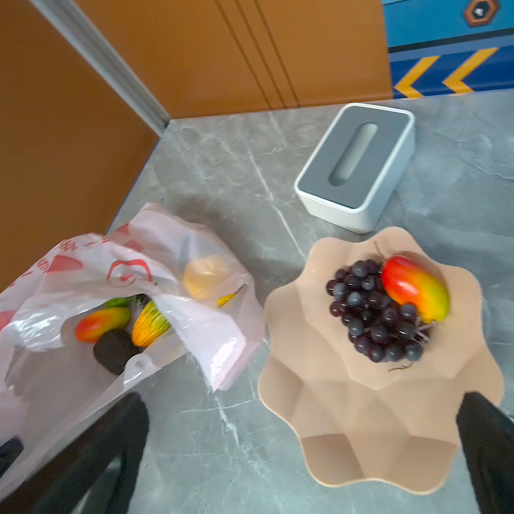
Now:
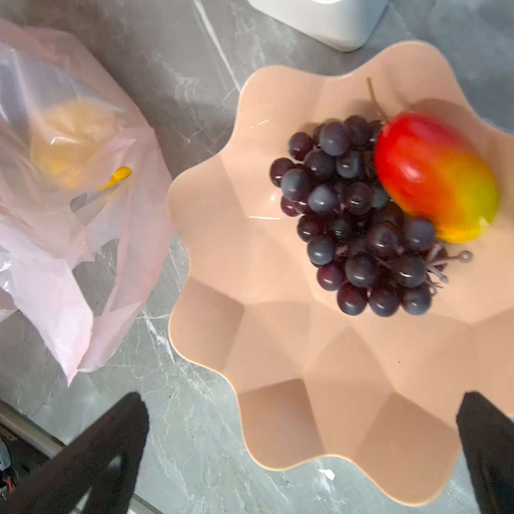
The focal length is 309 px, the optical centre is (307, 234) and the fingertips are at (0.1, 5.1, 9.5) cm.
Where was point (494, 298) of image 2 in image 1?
[459, 356]
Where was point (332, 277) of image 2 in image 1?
[363, 343]
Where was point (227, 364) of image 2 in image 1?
[292, 417]
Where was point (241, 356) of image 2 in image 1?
[302, 414]
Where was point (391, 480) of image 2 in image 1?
[410, 480]
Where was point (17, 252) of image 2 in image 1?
[196, 316]
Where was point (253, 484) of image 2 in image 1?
out of view
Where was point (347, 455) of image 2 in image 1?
[381, 476]
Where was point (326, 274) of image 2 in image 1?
[359, 341]
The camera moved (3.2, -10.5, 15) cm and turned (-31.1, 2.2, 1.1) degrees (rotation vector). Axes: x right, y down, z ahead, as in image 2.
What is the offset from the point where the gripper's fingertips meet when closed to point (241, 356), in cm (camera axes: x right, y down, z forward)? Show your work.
Match in image 1: (302, 414)
Lens distortion: small
Corrected for the turn = (302, 414) rotated by (31.1, -2.2, -1.1) degrees = (293, 229)
Parallax in y = 229 − 356 = -127 px
Pixels from centre = 229 − 234 = -5 px
Depth = (focal length × move down − pixels from centre × move ahead) ÷ parallax = (309 × (-10.5) − (-5) × 15) ÷ (-127) = (-3244.5 − (-75)) ÷ (-127) = -3169.5 ÷ (-127) = 25.0 cm
Right of the camera ≈ -5.3 cm
Down from the camera ≈ 9.2 cm
Offset = (right, down, depth) − fingertips = (-5.3, 9.2, 25.0) − (0.1, 5.1, 9.5) = (-5.4, 4.1, 15.5) cm
Between the fingers? no
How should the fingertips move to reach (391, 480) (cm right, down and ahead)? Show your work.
Match in image 1: (410, 480)
Lens distortion: small
Corrected for the turn = (410, 480) rotated by (31.1, -2.2, -1.1) degrees = (379, 272)
Parallax in y = 272 − 480 = -208 px
Pixels from centre = 272 − 234 = 38 px
Depth = (focal length × move down − pixels from centre × move ahead) ÷ parallax = (309 × (-10.5) − 38 × 15) ÷ (-208) = (-3244.5 − 570) ÷ (-208) = -3814.5 ÷ (-208) = 18.3 cm
Right of the camera ≈ 5.0 cm
Down from the camera ≈ 13.6 cm
Offset = (right, down, depth) − fingertips = (5.0, 13.6, 18.3) − (0.1, 5.1, 9.5) = (4.9, 8.5, 8.8) cm
Between the fingers? no
